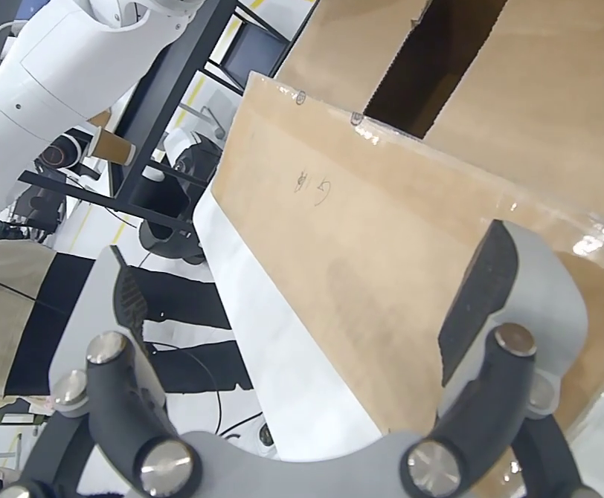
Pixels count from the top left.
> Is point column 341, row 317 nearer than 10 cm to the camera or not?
no
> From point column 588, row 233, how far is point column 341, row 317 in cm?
11.6
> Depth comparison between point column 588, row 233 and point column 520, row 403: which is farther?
point column 588, row 233
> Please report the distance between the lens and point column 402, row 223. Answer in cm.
16.3
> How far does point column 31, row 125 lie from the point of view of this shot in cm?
38.4
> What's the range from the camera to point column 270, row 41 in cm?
164.1
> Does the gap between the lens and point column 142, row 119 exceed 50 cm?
yes
